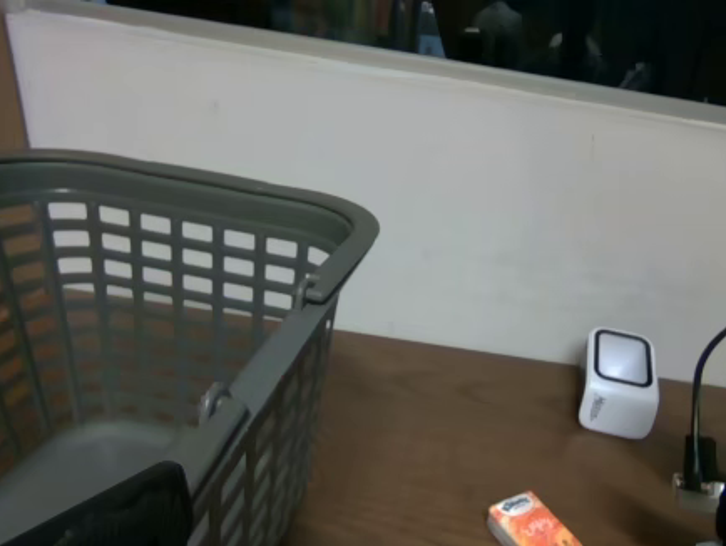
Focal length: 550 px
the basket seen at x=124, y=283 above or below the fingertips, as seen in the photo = above
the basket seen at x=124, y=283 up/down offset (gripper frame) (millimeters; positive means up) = -113
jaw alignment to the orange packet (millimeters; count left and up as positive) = [-76, -327]
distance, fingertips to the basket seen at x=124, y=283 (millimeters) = 447
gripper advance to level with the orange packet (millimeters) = 278
